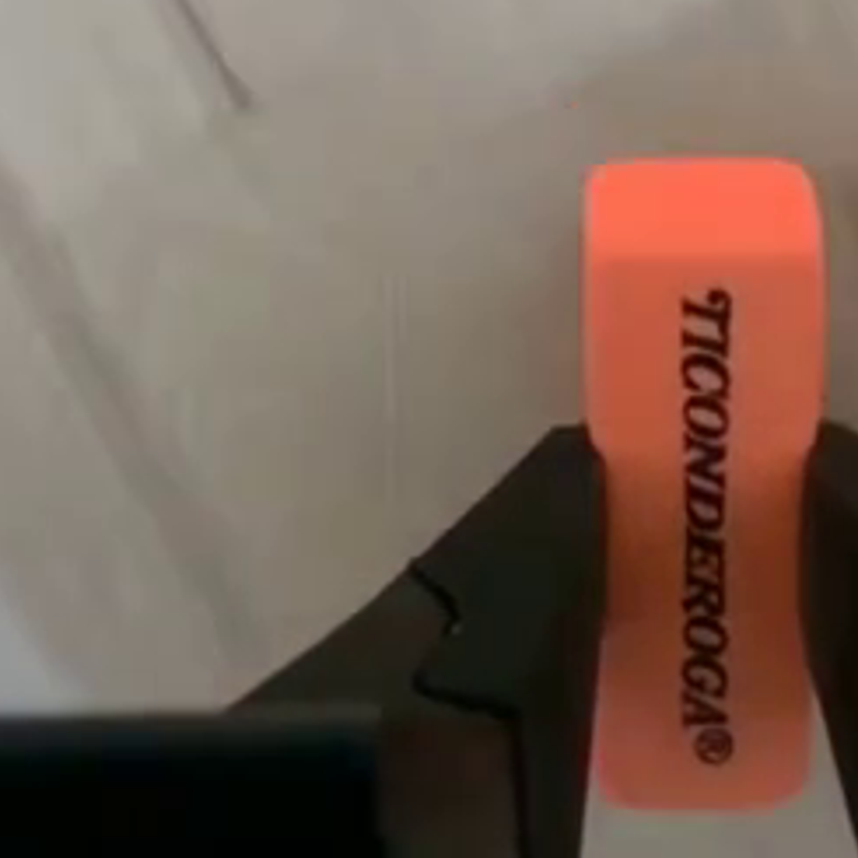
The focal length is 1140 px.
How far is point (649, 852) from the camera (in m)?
0.122
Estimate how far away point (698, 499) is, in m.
0.094
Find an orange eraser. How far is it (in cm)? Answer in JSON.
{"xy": [702, 232], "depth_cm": 9.3}
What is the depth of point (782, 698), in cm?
9.7
